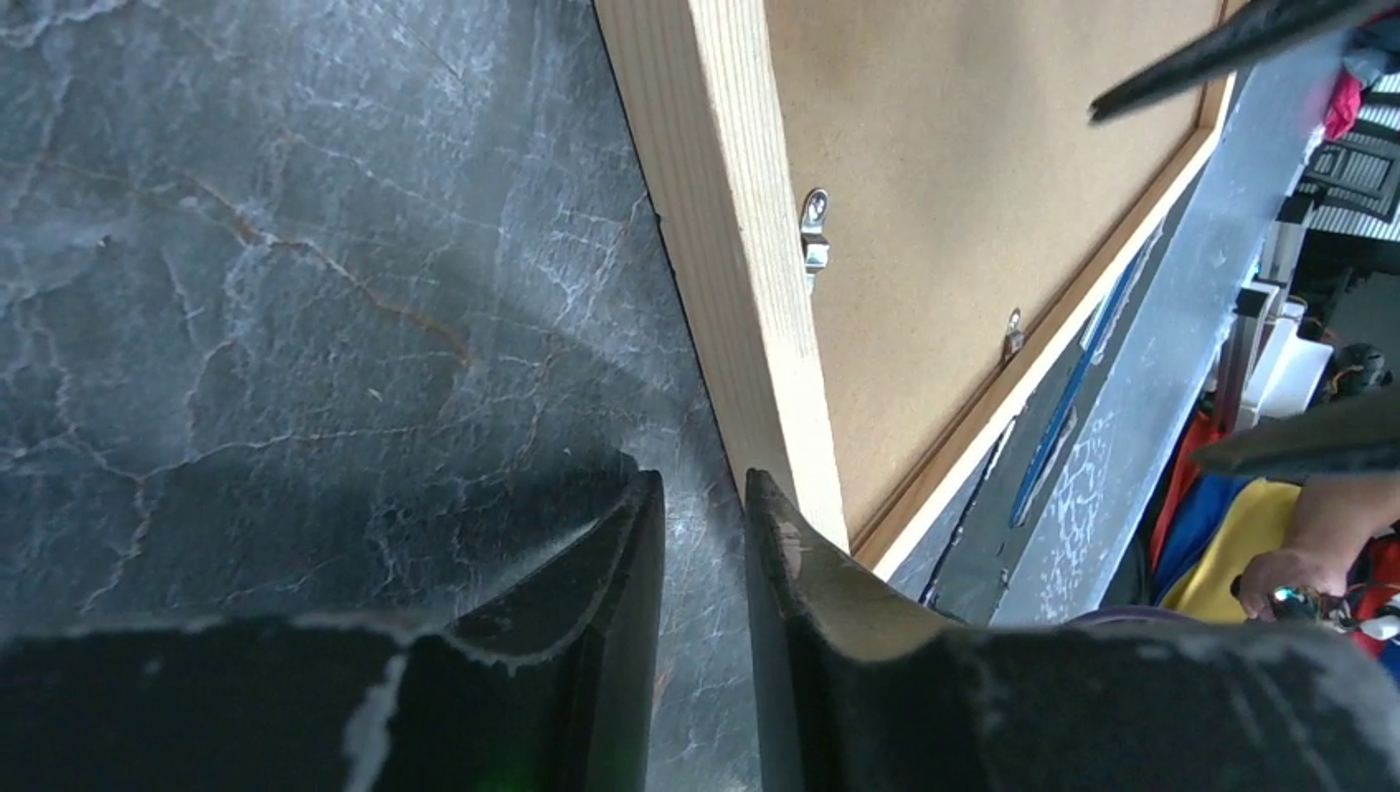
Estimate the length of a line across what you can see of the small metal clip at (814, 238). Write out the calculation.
Physical span ≈ 2.0 cm
Edges: (814, 190), (814, 282)
Span in pixels = 282 - 190 = 92 px
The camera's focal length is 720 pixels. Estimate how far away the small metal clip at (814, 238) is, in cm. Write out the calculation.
Distance = focal length * physical span / span in pixels = 720 * 2.0 / 92 = 15.7 cm
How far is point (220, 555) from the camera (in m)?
0.094
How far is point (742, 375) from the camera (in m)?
0.140
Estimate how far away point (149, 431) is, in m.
0.083
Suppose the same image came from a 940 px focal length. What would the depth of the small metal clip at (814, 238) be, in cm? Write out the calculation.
Distance = focal length * physical span / span in pixels = 940 * 2.0 / 92 = 20.4 cm
